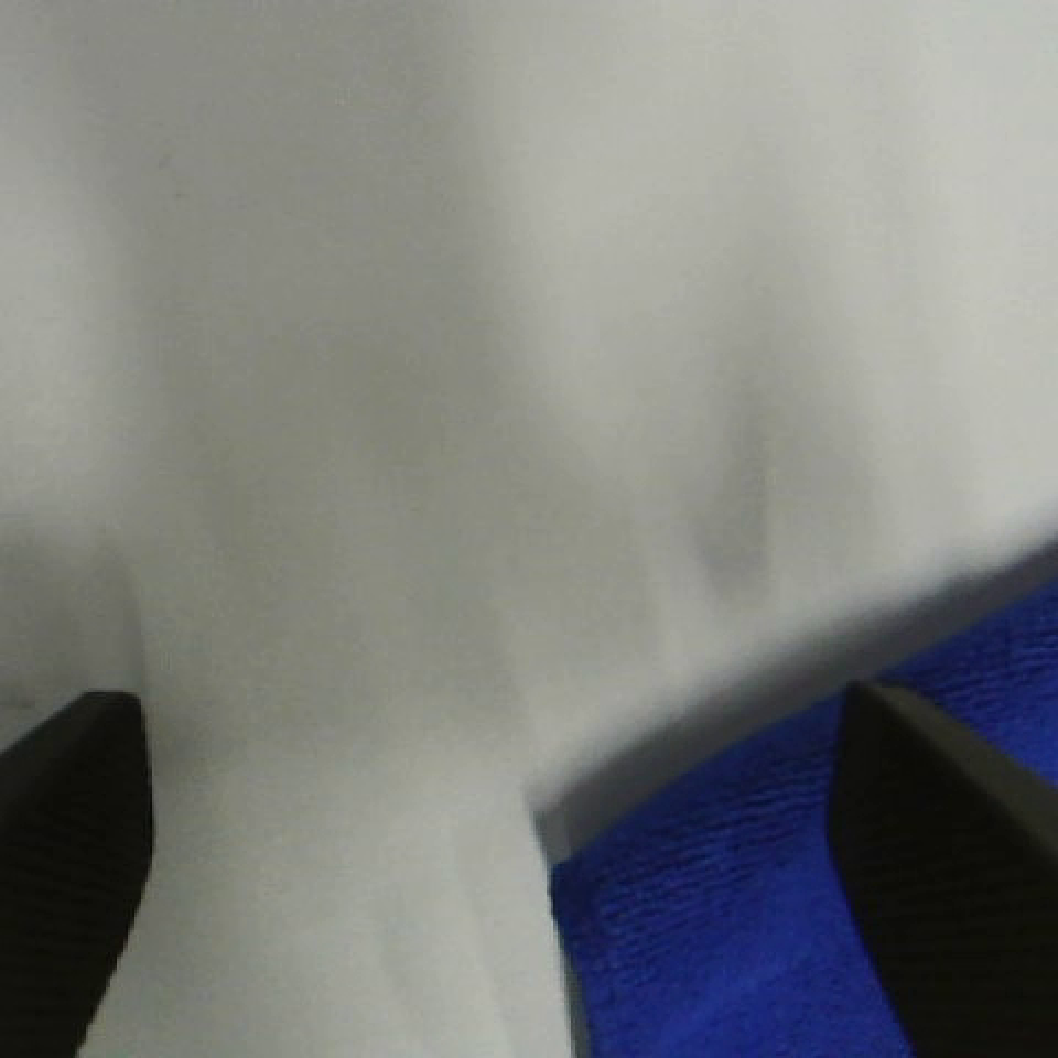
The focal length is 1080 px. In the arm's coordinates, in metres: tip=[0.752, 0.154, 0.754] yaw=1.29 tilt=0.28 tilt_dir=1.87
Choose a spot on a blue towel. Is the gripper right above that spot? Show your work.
Blue towel: pixel (710, 942)
Where the gripper would land: (441, 682)
Error right in the picture ≈ 0.035 m
Error up in the picture ≈ -0.036 m
Picture right, in the arm's axes = (cos(yaw), sin(yaw)) = (cos(1.29), sin(1.29)) = (0.277, 0.961)
Picture up, in the arm's axes = (-sin(yaw), cos(yaw)) = (-0.961, 0.277)
Move = error right × picture right + error up × picture up = 0.035 × (0.277, 0.961) + (-0.036) × (-0.961, 0.277) = (0.044, 0.024) m
New position = tip + move = (0.752, 0.154) + (0.044, 0.024) = (0.796, 0.178) m
Distance to move = √(0.044² + 0.024²) = 0.050 m
Lined up (within 0.02 m)? 0.050 ≥ 0.02, so no
